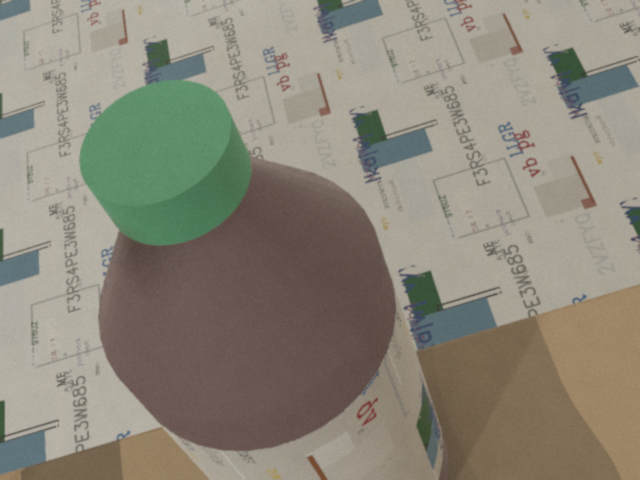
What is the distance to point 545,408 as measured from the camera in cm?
31.5

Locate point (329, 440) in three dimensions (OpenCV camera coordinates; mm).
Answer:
(2, 46, 223)

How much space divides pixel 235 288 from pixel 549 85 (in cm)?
129.7

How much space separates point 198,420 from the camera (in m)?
0.206

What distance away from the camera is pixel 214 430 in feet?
0.689

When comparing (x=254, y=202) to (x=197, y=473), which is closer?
(x=254, y=202)

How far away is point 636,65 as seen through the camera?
140.3cm

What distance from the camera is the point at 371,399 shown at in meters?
0.225

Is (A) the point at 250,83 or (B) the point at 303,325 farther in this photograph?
(A) the point at 250,83

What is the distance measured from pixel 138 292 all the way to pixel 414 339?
1060 mm

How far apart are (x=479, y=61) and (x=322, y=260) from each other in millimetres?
1325

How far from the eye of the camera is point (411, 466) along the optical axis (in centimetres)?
26.6

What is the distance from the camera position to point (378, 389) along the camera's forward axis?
0.226 metres

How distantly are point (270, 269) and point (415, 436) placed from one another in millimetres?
88

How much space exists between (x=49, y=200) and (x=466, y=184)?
649mm

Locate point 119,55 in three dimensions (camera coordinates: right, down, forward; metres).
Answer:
(-0.345, -0.317, 1.676)

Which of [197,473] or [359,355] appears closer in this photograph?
[359,355]

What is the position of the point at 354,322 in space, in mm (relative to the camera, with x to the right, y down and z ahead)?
(7, 18, 207)

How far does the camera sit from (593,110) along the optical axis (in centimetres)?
137.6

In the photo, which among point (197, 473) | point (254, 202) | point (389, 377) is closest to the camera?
point (254, 202)

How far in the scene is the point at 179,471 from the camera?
33.2 centimetres

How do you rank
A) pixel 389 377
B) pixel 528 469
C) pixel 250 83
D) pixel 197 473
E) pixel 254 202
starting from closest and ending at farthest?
1. pixel 254 202
2. pixel 389 377
3. pixel 528 469
4. pixel 197 473
5. pixel 250 83
